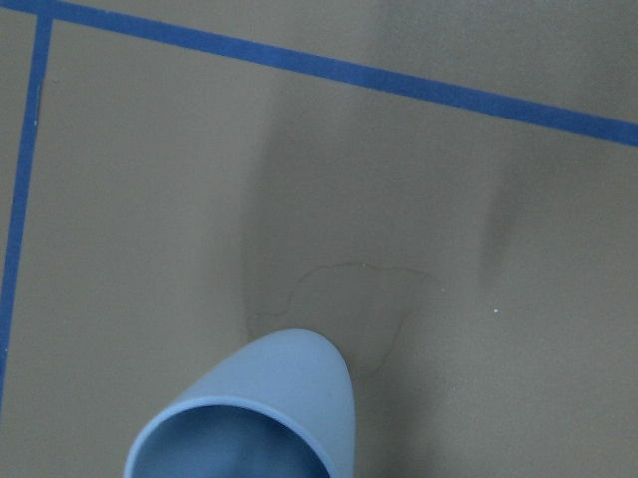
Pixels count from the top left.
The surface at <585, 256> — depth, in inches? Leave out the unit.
8.8
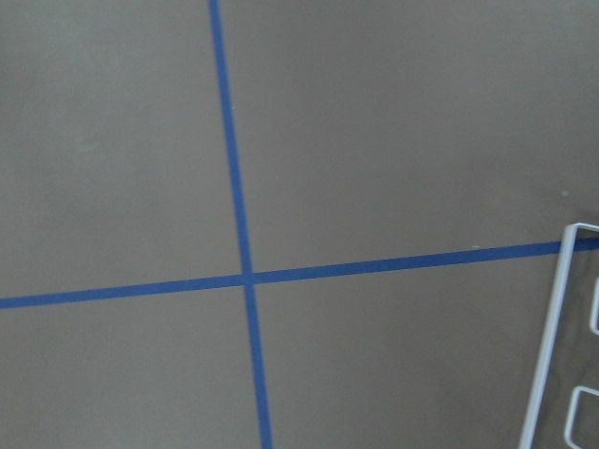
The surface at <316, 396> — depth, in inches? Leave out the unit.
15.0
